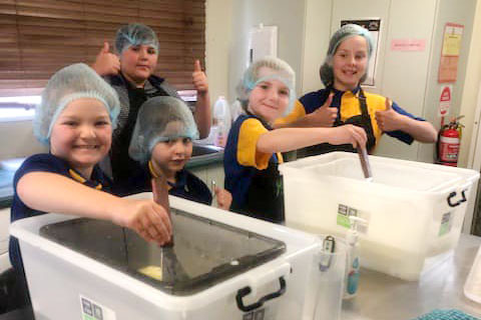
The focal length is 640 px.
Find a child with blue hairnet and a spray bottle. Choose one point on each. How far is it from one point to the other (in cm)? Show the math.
Child with blue hairnet: at (75, 162), depth: about 165.3 cm
Spray bottle: at (352, 258), depth: about 164.2 cm
Offset across the image: about 75.5 cm
Depth offset = 165.3 - 164.2 = 1.1 cm
Straight-line distance = sqrt(offset across the image^2 + depth offset^2) = sqrt(75.5^2 + 1.1^2) = 75.5 cm
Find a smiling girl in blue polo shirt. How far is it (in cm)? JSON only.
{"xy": [266, 141], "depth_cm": 199.8}
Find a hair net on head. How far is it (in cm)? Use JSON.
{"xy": [70, 92], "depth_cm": 163.5}
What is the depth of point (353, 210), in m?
1.727
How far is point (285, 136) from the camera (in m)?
1.945
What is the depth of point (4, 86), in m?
2.789
